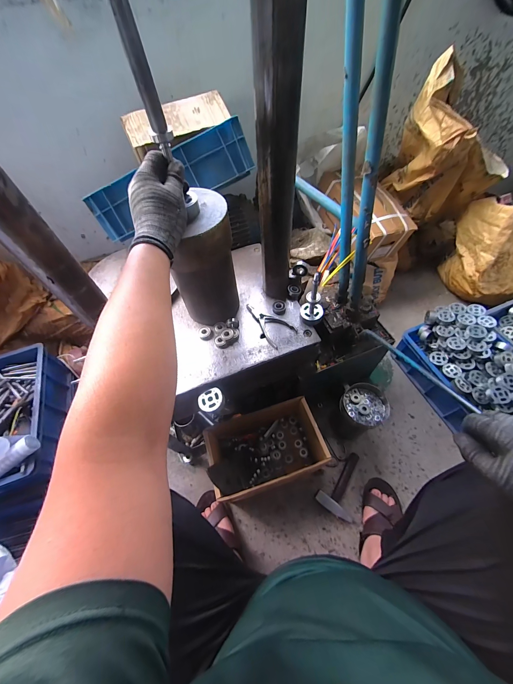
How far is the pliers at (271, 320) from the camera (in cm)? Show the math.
Edge pixels: (246, 304), (296, 332)
Real size across the view ≈ 13.5 cm
Size in the image = sqrt((296 - 246)^2 + (332 - 304)^2) = 57 px
Focal length ≈ 260 px
Depth = focal length * real size / size in the image = 260 * 13.5 / 57 = 61.6 cm
